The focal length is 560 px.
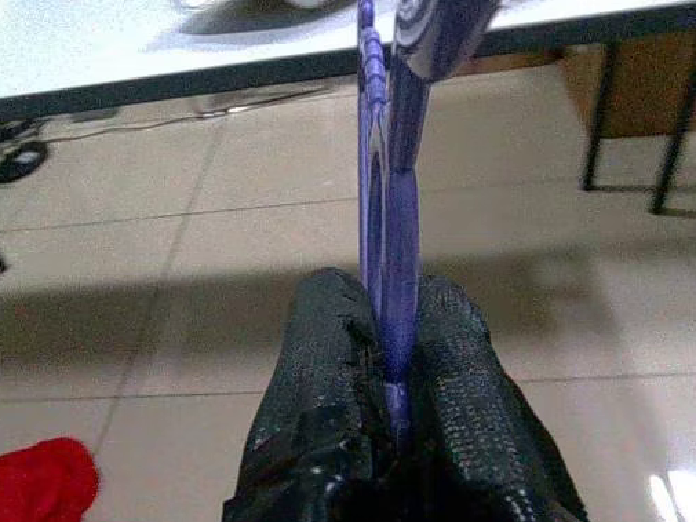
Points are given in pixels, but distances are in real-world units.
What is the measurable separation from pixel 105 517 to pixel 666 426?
0.892m

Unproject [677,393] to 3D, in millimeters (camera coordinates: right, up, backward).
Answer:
(516, -207, -894)

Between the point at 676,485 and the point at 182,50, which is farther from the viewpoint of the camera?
the point at 676,485

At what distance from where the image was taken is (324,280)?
0.258 ft

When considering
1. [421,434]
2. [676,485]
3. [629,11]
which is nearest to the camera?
[421,434]

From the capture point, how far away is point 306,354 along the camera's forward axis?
0.222ft

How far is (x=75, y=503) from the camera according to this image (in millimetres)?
910

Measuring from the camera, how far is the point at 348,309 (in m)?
0.073

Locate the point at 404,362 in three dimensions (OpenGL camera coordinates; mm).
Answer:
(7, -13, -74)

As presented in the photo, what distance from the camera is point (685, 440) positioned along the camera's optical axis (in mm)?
846

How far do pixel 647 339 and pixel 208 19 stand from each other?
0.889 metres

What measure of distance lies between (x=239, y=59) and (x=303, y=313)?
11.68 inches

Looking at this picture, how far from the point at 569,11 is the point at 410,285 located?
31.1cm

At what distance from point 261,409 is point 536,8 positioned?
13.02 inches

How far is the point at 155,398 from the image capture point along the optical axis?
105.0 centimetres

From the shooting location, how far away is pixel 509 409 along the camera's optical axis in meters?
0.062

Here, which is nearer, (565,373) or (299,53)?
(299,53)

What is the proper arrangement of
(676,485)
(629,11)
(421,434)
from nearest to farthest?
(421,434) → (629,11) → (676,485)

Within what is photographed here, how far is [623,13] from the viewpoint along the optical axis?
1.034ft

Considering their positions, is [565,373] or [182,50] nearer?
[182,50]

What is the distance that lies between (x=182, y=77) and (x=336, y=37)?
99 mm

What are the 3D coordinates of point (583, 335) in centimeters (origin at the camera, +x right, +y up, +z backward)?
(41.0, -13.0, -98.9)

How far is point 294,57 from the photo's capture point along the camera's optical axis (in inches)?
12.94
